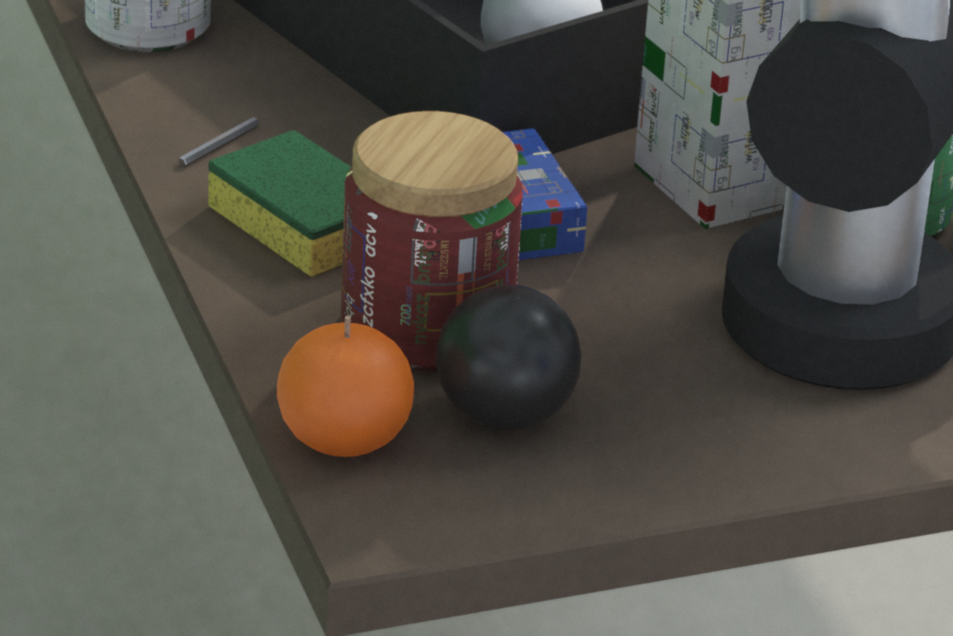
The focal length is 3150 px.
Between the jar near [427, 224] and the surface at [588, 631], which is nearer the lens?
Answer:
The jar near [427, 224]
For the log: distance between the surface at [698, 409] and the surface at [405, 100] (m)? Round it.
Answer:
About 0.3m
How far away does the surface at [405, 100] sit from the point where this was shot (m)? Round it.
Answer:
About 1.7m
